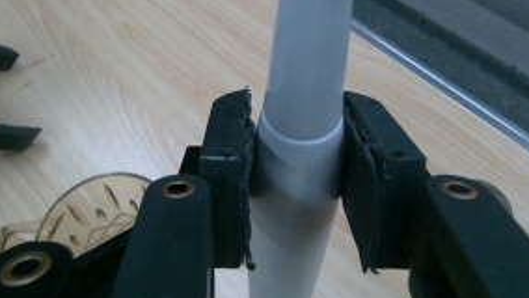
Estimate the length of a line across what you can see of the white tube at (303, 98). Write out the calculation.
Actual size ≈ 1.6 cm
Edges: (265, 95), (341, 101)
Apparent size = √((341 - 265)² + (101 - 95)²) = 76 px
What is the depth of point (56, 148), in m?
0.353
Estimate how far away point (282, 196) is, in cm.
9.2
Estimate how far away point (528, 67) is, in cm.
126.7
